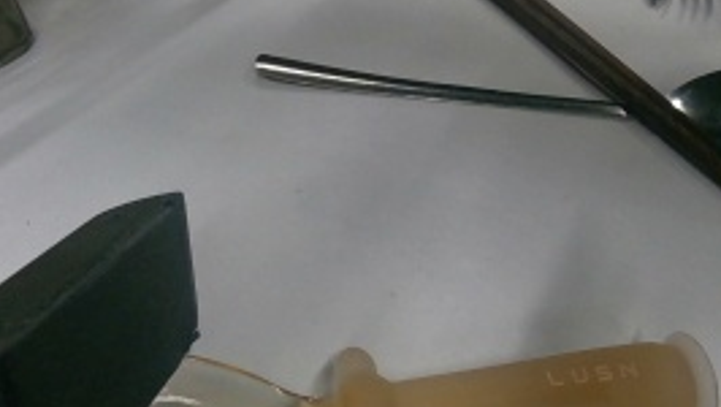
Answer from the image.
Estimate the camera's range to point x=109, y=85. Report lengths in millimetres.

183 millimetres

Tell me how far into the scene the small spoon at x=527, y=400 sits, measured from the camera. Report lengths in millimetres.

118 millimetres

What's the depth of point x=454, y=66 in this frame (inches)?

7.8 inches

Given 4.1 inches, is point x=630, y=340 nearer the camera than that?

nope

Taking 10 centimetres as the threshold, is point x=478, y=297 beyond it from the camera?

yep

